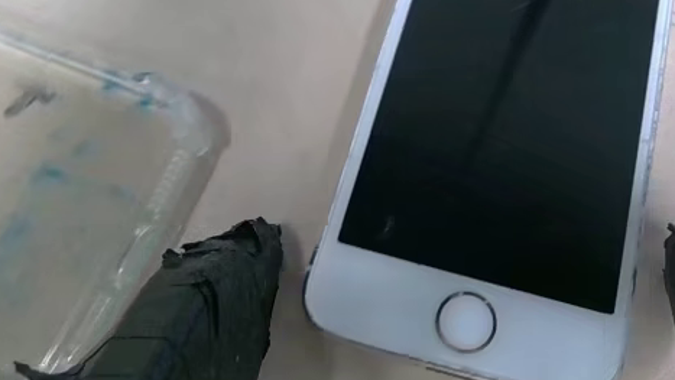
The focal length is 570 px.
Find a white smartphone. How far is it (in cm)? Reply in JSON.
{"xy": [476, 253], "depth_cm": 9.5}
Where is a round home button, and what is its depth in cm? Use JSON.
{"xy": [467, 324], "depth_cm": 9.2}
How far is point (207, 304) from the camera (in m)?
0.069
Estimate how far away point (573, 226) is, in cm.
9.7
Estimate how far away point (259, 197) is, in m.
0.102
